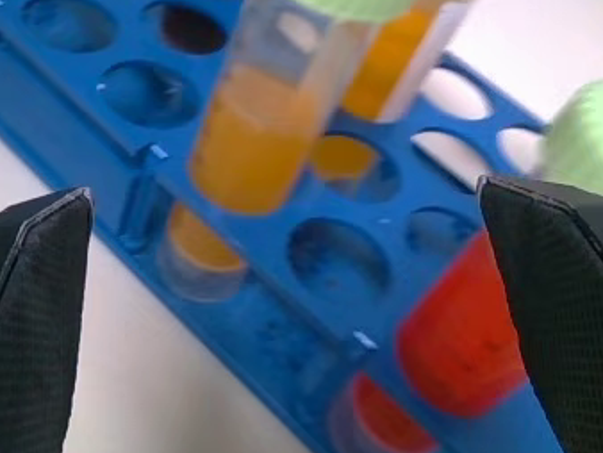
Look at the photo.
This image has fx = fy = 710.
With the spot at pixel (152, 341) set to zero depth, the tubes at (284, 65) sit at -5 cm.
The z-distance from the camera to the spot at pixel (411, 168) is 22 cm.
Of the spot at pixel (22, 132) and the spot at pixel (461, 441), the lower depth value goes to the spot at pixel (461, 441).
